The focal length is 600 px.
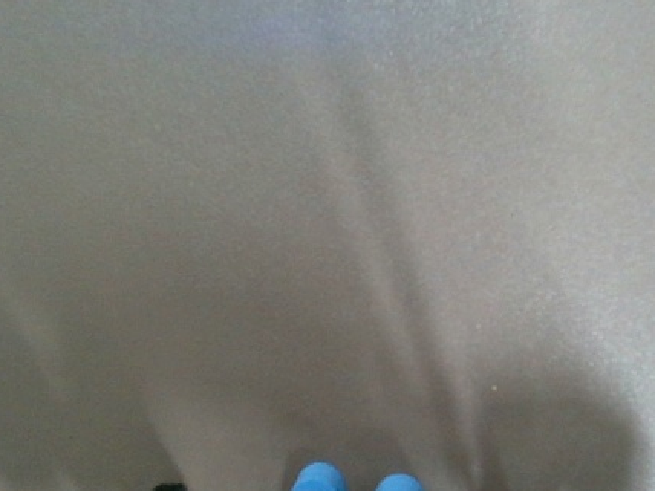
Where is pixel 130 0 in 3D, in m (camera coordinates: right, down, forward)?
(-0.042, -0.053, 0.137)

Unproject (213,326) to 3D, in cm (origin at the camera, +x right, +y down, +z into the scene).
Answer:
(-2.6, 1.9, 13.9)

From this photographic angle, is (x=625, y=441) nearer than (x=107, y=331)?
Yes

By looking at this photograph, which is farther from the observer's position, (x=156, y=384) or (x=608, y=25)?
(x=156, y=384)

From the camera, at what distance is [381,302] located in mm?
131

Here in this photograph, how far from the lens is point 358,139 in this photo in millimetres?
130

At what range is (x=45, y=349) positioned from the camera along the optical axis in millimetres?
148

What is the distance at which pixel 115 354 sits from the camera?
144mm

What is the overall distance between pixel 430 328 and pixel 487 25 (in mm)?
64

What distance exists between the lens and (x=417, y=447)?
0.434 ft

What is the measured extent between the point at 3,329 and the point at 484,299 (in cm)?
11.6

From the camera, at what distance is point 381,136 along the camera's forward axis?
0.423 feet

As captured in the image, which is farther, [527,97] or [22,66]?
[22,66]

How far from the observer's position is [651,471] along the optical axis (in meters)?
0.122

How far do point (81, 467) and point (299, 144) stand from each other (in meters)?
0.097

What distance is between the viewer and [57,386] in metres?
0.148

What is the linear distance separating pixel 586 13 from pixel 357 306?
0.252 ft

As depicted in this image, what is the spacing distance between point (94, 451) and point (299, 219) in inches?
3.08

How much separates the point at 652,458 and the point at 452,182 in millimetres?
76

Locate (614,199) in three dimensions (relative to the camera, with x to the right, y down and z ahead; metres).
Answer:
(0.060, -0.010, 0.120)

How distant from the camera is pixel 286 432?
0.138m
